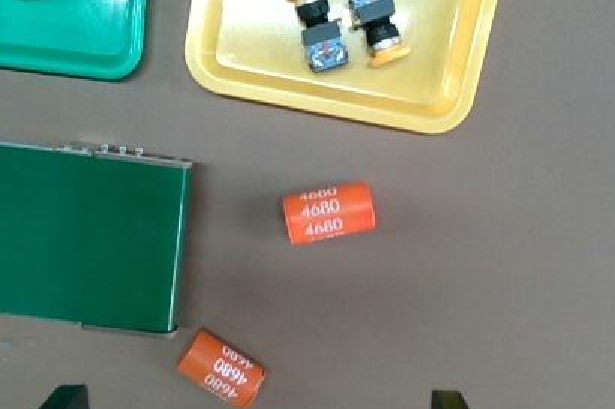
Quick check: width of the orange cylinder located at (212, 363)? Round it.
5 cm

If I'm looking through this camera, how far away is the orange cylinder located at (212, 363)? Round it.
56 cm

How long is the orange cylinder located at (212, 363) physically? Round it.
8 cm

